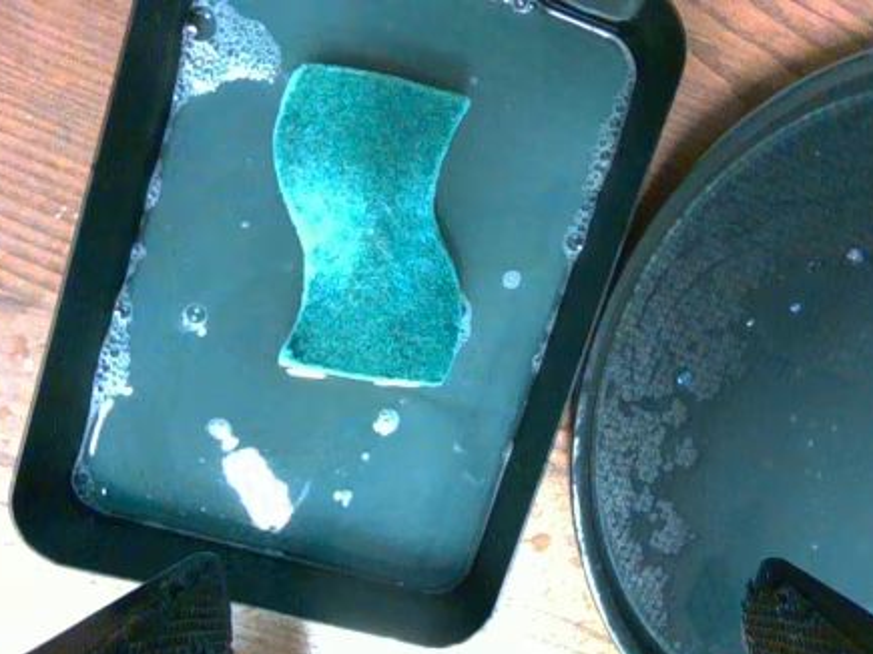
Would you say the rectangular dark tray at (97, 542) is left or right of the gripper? left
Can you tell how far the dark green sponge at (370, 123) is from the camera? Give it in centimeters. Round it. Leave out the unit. 25
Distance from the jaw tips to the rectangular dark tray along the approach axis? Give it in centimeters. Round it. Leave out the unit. 13
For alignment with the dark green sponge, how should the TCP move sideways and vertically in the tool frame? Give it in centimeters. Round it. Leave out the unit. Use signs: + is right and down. (-4, -4)
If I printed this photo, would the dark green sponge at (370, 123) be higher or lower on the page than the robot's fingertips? higher
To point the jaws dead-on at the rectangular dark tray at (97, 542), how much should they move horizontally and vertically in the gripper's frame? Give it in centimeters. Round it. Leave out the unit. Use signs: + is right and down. (-15, 10)
